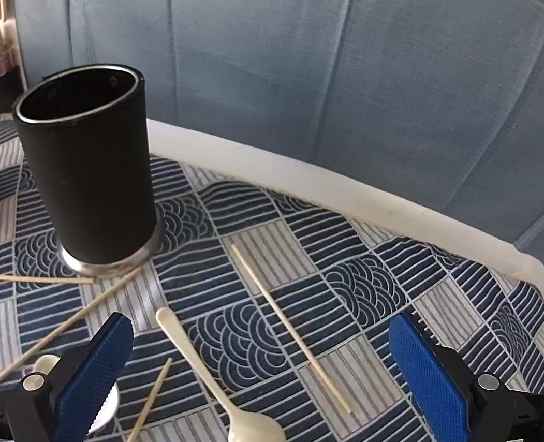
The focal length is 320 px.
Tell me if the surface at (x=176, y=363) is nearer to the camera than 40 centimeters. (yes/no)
Yes
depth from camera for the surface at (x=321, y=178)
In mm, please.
412 millimeters
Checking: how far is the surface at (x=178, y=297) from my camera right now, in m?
0.270 meters
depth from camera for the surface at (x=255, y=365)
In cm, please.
24.0 centimeters
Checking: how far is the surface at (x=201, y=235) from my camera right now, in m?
0.317 meters
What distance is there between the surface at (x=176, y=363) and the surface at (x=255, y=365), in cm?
6.4 centimeters
